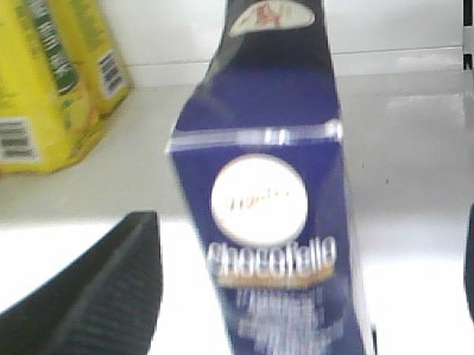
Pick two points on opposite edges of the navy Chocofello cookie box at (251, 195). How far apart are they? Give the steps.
Physical size ≈ 3.9 cm
Edge pixels: (188, 204), (345, 183)
Size in pixels = sqrt((345 - 188)^2 + (204 - 183)^2) = 158 px
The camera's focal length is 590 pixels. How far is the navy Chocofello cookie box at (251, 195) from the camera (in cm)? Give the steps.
Depth = focal length * physical size / size in pixels = 590 * 3.9 / 158 = 14.6 cm
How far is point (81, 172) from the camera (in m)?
0.371
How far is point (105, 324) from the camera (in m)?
0.088
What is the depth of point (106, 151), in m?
0.392
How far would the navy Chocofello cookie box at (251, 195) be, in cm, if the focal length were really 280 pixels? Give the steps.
Depth = focal length * physical size / size in pixels = 280 * 3.9 / 158 = 6.9 cm
